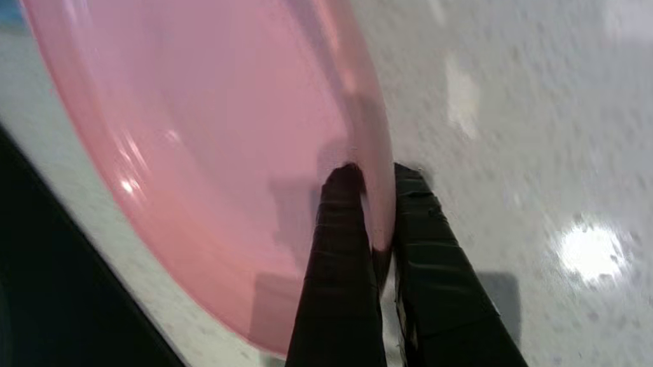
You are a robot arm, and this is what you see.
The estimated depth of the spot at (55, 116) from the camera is 28 cm.
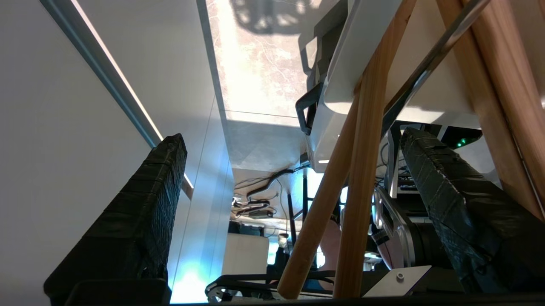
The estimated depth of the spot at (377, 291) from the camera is 38 cm.
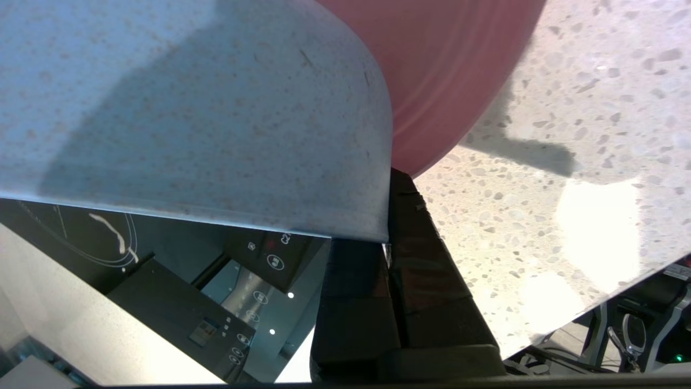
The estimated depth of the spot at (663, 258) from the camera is 14 cm.
